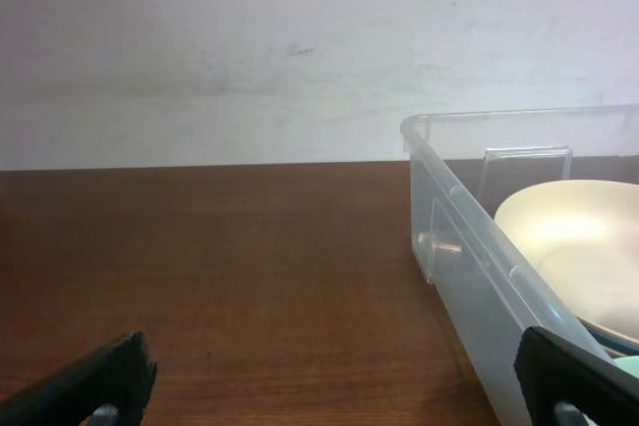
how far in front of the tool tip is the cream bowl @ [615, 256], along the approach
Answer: About 22.5 centimeters along the axis.
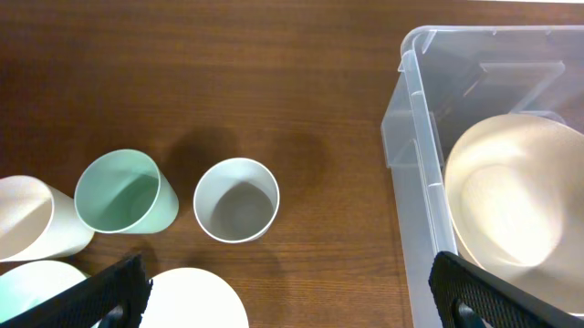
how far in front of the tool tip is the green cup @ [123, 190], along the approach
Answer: About 20.5 centimeters along the axis.
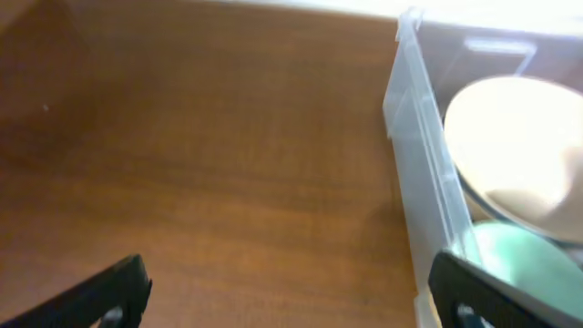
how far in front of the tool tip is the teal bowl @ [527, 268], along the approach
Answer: About 12.3 centimeters along the axis.
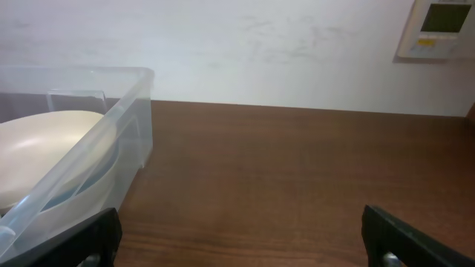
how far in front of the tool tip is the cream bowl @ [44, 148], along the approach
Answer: About 24.0 centimeters along the axis.
